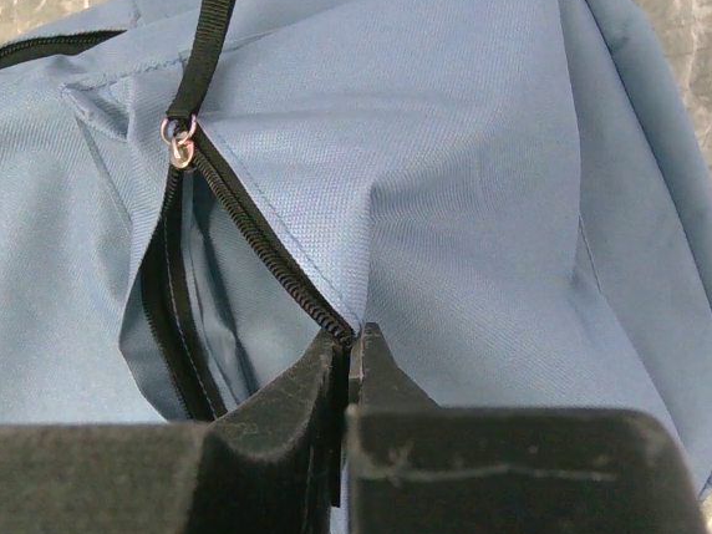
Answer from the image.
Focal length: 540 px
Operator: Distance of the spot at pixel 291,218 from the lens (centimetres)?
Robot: 14.9 cm or so.
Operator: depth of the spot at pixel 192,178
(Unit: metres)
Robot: Maybe 0.207 m.
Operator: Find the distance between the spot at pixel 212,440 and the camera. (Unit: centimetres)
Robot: Roughly 3.7 cm.
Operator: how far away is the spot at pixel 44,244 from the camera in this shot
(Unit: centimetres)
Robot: 20.9 cm, roughly.
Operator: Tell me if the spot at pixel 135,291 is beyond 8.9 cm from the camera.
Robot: yes
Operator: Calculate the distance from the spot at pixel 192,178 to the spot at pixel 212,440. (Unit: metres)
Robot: I get 0.184 m.
